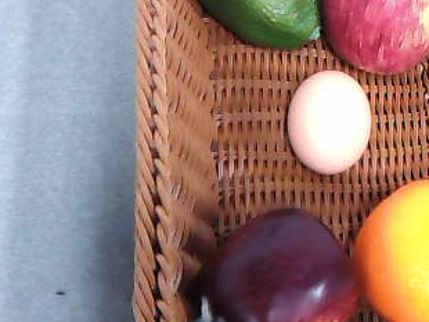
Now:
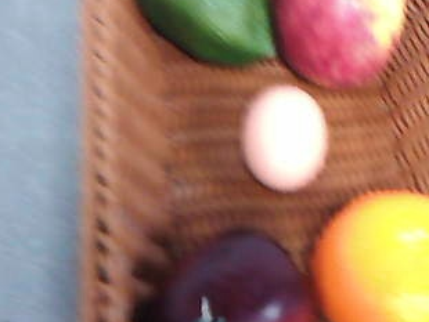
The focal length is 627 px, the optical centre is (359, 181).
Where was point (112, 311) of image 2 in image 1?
[164, 282]
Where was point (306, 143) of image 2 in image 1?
[350, 127]
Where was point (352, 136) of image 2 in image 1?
[394, 122]
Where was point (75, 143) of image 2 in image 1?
[123, 118]
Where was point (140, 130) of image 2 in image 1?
[189, 108]
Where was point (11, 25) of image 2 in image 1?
out of view
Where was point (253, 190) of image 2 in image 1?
[298, 171]
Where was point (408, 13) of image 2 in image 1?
out of view
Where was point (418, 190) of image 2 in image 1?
out of view
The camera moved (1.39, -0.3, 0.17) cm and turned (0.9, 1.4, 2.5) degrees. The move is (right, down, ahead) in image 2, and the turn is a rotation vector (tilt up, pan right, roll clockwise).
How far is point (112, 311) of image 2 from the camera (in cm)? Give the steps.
Match in image 1: (164, 282)
Lens distortion: small
With the camera's turn undone = (164, 282) rotated by (-0.9, -1.4, -2.5) degrees = (151, 302)
Shift in x = 151 − 112 = 39 px
Pixels from centre = 151 − 359 = -208 px
Depth = (focal length × move right − pixels from centre × move ahead) ÷ shift = (627 × 1.39 − (-208) × 0.17) ÷ 39 = (871.53 − (-35.36)) ÷ 39 = 906.89 ÷ 39 = 23.3 cm
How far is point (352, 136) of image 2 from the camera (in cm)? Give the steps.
Match in image 1: (394, 122)
Lens distortion: small
With the camera's turn undone = (394, 122) rotated by (-0.9, -1.4, -2.5) degrees = (376, 131)
Shift in x = 376 − 352 = 24 px
Pixels from centre = 376 − 359 = 17 px
Depth = (focal length × move right − pixels from centre × move ahead) ÷ shift = (627 × 1.39 − 17 × 0.17) ÷ 24 = (871.53 − 2.89) ÷ 24 = 868.64 ÷ 24 = 36.2 cm
